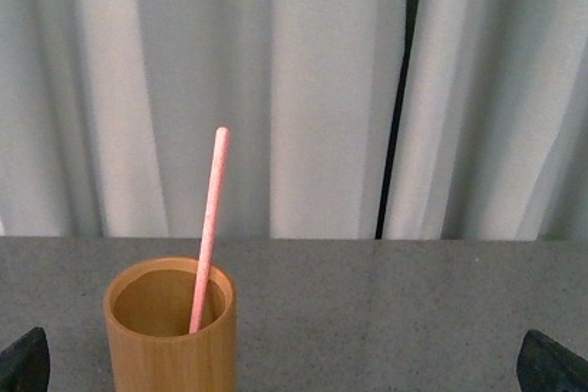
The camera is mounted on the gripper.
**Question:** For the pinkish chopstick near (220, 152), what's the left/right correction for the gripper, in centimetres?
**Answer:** left 1.3

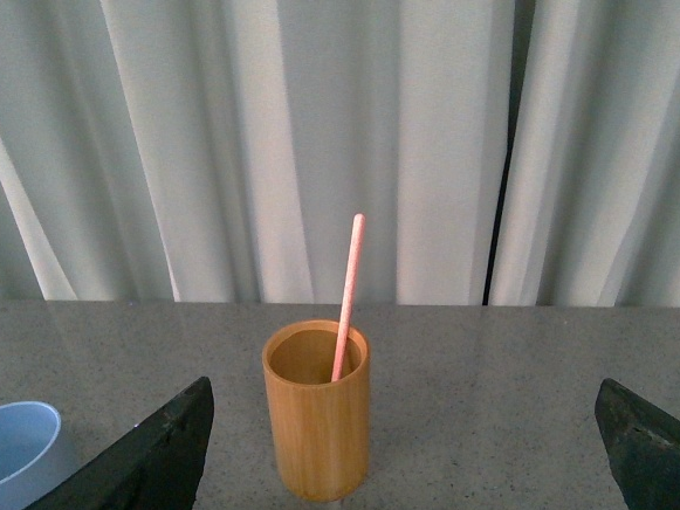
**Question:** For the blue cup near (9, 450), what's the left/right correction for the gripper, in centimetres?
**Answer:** left 27.1

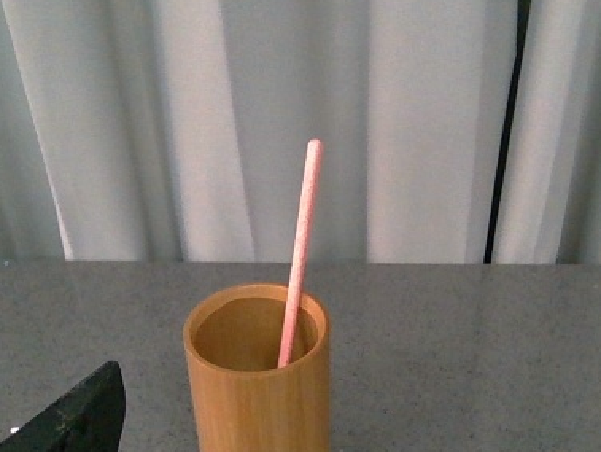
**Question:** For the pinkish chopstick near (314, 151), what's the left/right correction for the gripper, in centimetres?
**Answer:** left 1.3

